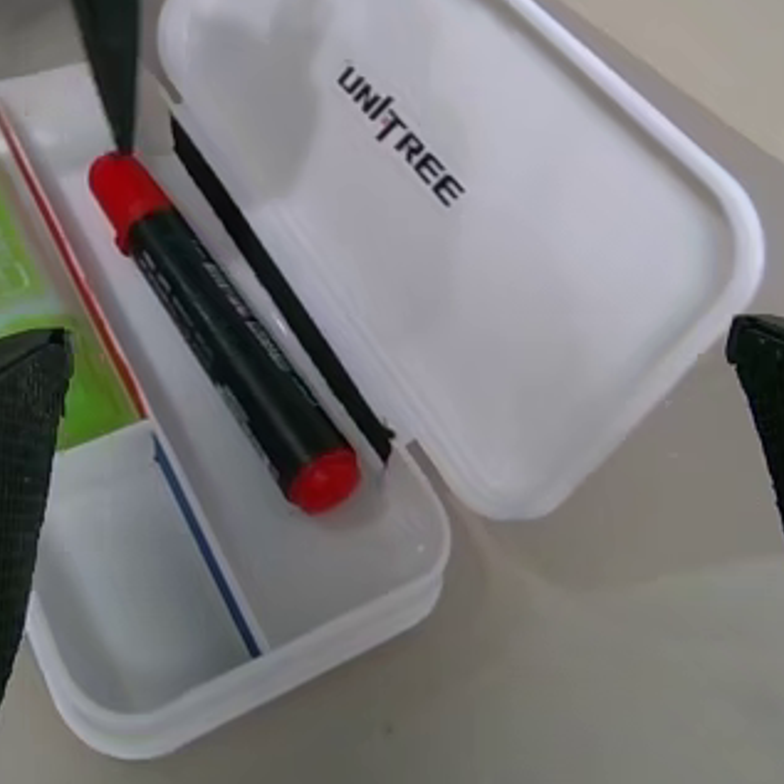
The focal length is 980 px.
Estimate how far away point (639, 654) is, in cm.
20.6
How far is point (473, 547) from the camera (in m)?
0.220
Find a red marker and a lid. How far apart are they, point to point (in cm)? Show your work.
Red marker: at (310, 461), depth ≈ 21.5 cm
Lid: at (515, 251), depth ≈ 21.1 cm
Gap in the image plane ≈ 6.4 cm
Depth gap = 21.5 − 21.1 = 0.4 cm
Distance = √(gap in the image plane² + depth gap²) = √(6.4² + 0.4²) = 6.4 cm
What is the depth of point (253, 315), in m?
0.250
